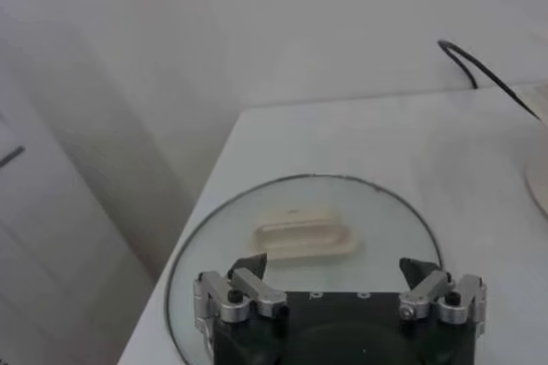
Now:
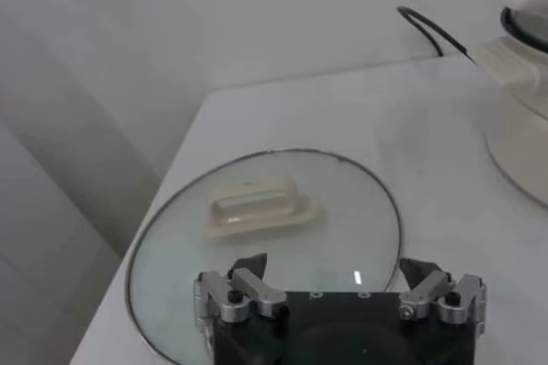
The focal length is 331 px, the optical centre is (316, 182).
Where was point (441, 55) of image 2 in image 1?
[476, 87]
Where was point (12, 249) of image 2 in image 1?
[46, 252]
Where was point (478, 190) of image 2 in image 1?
[519, 230]
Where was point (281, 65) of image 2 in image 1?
[317, 88]
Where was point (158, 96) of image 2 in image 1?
[194, 111]
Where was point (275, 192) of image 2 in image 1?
[320, 221]
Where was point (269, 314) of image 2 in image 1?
on the gripper
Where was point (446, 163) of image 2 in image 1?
[485, 200]
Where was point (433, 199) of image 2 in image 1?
[473, 236]
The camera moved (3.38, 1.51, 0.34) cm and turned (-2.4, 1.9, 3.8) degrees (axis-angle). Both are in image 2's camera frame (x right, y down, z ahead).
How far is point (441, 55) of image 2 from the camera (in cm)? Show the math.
Match in image 1: (476, 87)
Lens distortion: small
Without the rotation = (476, 87) rotated by (2.4, -1.9, -3.8) degrees = (458, 63)
Disparity in x = 458 - 441 = 17 px
Pixels from centre = 458 - 316 = 142 px
Depth = (focal length * move right - pixels from centre * move ahead) / disparity = (331 * 3.38 - 142 * 0.34) / 17 = (1118.78 - 48.28) / 17 = 1070.5 / 17 = 63.0 cm
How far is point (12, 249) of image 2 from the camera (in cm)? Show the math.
Match in image 1: (46, 252)
Lens distortion: small
Without the rotation = (46, 252) rotated by (2.4, -1.9, -3.8) degrees = (35, 258)
Disparity in x = 35 - 12 = 23 px
Pixels from centre = 35 - 316 = -281 px
Depth = (focal length * move right - pixels from centre * move ahead) / disparity = (331 * 3.38 - (-281) * 0.34) / 23 = (1118.78 - (-95.54)) / 23 = 1214.32 / 23 = 52.8 cm
